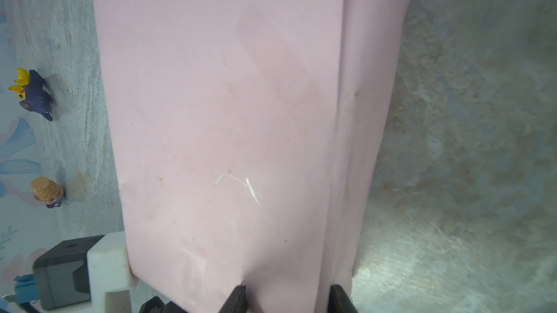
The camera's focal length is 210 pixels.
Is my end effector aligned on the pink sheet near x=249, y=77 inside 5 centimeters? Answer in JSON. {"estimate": false}
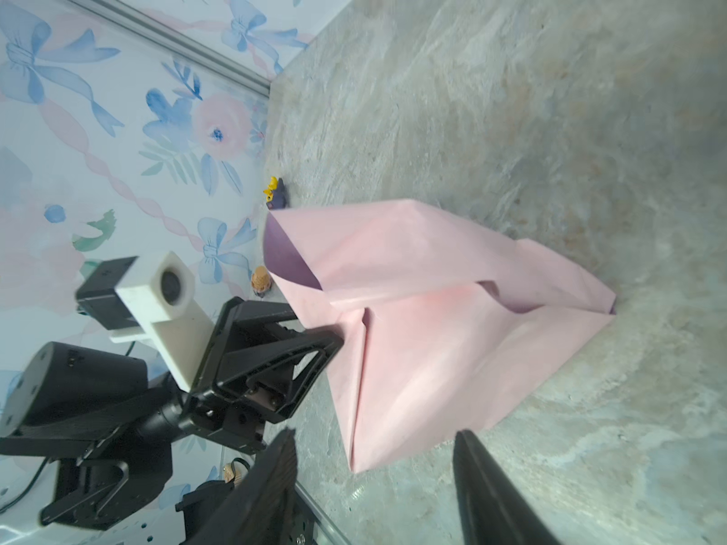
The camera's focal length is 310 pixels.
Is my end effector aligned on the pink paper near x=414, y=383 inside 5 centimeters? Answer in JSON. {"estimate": true}
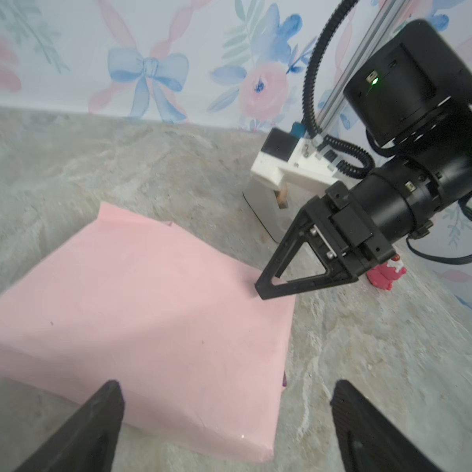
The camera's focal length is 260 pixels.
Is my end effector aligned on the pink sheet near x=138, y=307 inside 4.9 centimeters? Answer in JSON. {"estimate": false}
